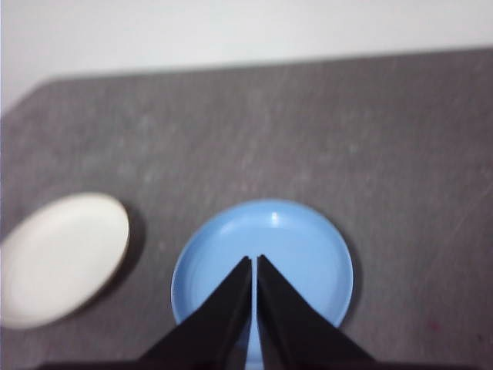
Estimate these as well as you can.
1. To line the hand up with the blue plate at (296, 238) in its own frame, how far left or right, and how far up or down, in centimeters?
Move the gripper 5.4 centimeters to the right and 14.5 centimeters down.
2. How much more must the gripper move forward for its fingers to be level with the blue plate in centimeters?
Still 26.8 centimeters.
